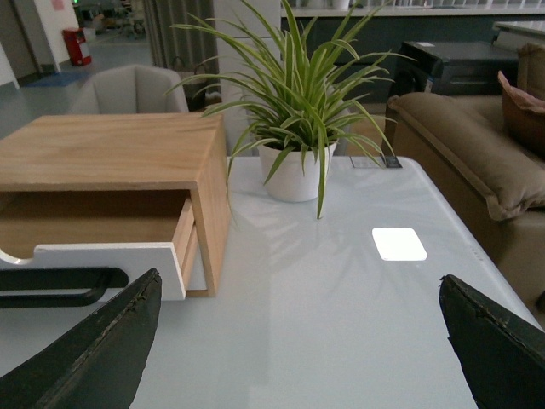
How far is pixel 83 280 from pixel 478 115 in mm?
1632

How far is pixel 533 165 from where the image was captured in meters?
1.02

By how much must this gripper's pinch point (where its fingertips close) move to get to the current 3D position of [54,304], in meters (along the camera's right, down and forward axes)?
(-0.222, 0.072, 0.228)

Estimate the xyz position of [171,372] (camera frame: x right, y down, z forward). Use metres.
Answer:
(-0.129, 0.210, 0.431)

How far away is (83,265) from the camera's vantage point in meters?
0.34

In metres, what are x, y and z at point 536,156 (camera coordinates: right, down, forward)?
(0.888, -0.175, 1.128)

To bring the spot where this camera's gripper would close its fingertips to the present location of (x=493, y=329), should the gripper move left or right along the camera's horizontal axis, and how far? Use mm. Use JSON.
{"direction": "right", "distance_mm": 43}

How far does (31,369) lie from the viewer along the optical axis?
2.44 inches

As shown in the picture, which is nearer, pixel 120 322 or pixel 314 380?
pixel 120 322

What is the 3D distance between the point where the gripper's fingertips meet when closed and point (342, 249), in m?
0.55

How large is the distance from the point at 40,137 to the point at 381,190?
0.70 m

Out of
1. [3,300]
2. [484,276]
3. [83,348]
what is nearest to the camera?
[83,348]

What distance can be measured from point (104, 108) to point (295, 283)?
1056 millimetres

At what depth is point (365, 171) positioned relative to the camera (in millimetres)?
906

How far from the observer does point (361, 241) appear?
2.155 feet

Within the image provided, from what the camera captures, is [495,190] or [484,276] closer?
[484,276]

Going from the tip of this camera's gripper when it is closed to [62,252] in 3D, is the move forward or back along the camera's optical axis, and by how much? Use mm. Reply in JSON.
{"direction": "forward", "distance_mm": 233}

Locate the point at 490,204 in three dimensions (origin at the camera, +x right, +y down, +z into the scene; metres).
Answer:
(0.655, -0.013, 1.008)

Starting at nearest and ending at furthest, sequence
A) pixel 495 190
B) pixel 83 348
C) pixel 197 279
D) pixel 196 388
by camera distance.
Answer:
pixel 83 348 → pixel 196 388 → pixel 197 279 → pixel 495 190

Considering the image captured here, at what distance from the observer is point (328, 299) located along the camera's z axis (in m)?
0.54

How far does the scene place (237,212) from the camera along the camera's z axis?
0.74 meters

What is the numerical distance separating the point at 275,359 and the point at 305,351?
0.137ft

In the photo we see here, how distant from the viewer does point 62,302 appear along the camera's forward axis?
1.076 ft

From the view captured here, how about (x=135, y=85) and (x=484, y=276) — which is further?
(x=135, y=85)

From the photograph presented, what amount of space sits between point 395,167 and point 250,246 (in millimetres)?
508

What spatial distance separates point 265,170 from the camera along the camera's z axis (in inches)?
29.31

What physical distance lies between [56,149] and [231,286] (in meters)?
0.34
